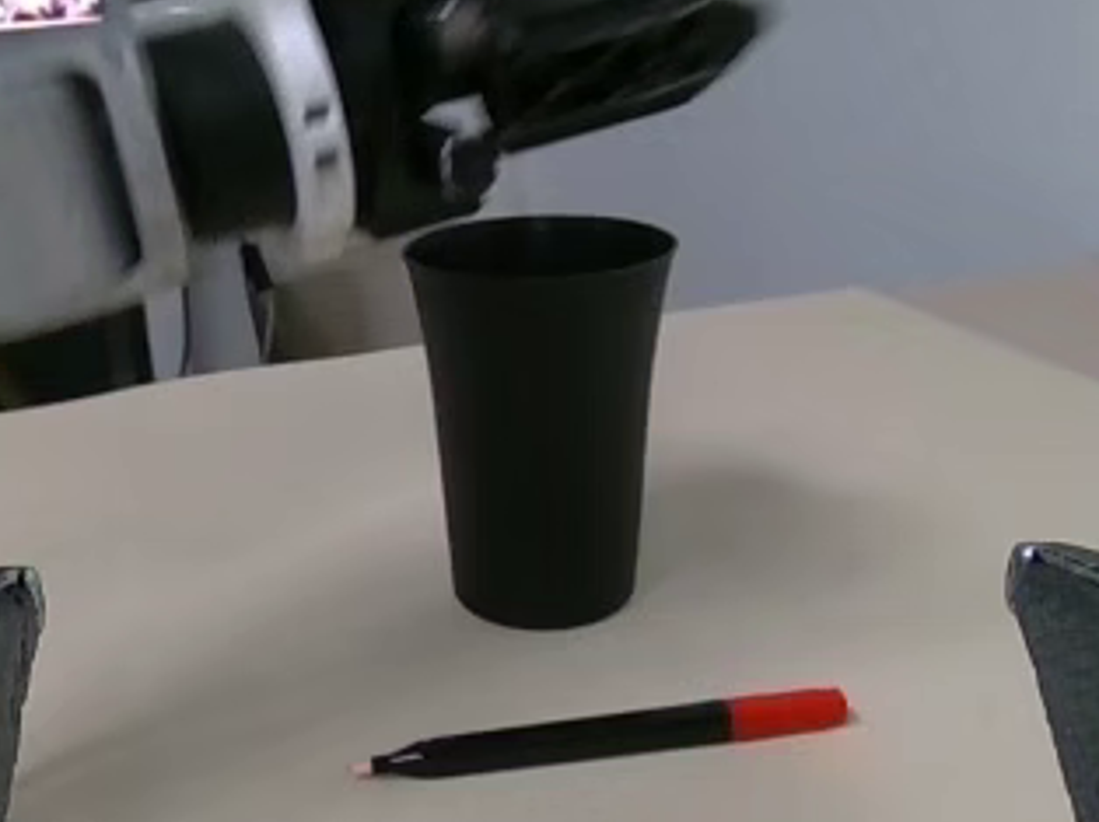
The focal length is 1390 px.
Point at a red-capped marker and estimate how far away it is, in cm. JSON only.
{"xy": [799, 711], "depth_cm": 36.8}
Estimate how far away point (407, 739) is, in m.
0.379
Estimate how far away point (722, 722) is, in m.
0.366
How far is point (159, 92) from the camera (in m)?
0.281
